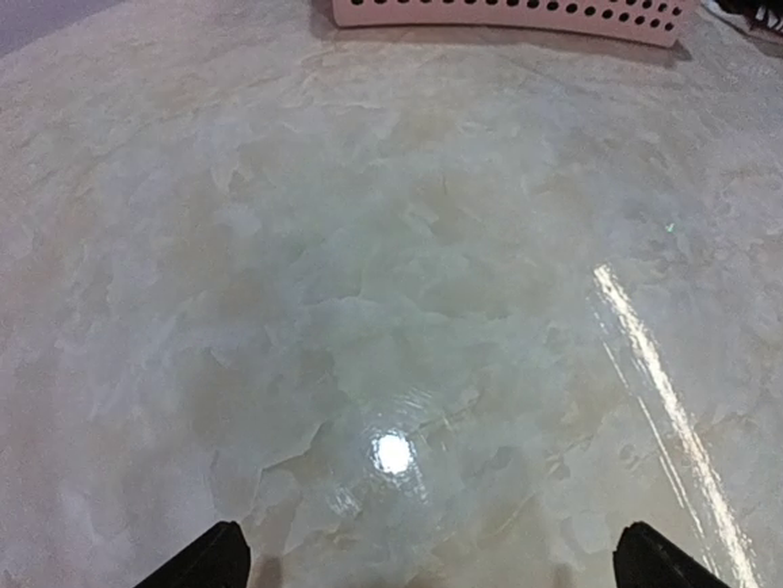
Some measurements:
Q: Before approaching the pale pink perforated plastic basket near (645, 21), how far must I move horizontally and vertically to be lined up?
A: Aiming the tool tip at the pale pink perforated plastic basket without moving forward requires 16.1 cm right and 17.6 cm up.
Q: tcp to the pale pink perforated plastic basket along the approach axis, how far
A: Along the gripper's pointing direction, the pale pink perforated plastic basket lies ahead of the fingertips by 28.1 cm.
